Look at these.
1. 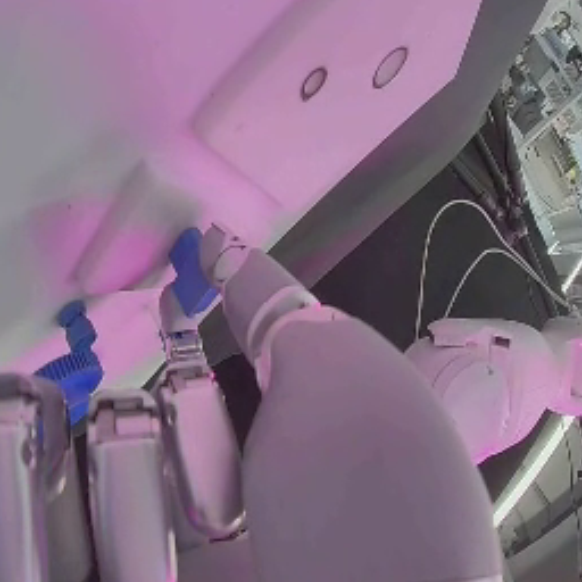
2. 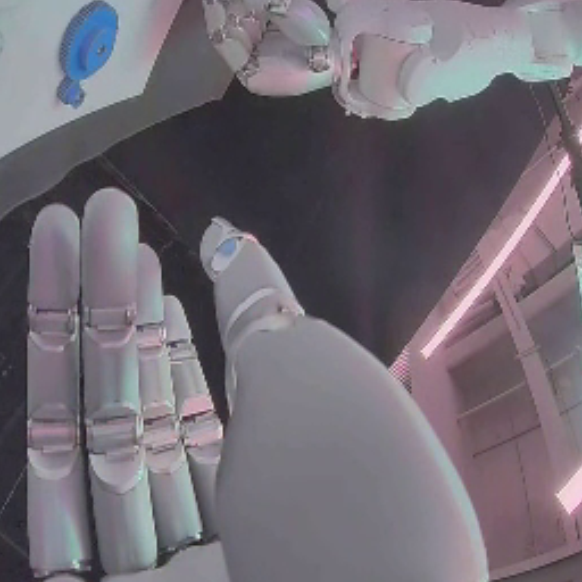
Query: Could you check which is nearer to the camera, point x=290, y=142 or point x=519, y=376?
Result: Point x=290, y=142.
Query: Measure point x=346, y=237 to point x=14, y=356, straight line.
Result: Around 45.4 inches, point to point.
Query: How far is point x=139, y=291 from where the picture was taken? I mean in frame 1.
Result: Depth: 6.2 inches.
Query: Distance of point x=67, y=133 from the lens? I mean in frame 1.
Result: Approximately 2.5 inches.
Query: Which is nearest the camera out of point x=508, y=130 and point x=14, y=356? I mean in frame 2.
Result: Point x=14, y=356 sits closer.
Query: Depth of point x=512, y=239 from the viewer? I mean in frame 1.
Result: 23.2 inches from the camera.
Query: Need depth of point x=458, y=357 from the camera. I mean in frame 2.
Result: I'd say 113.3 inches.
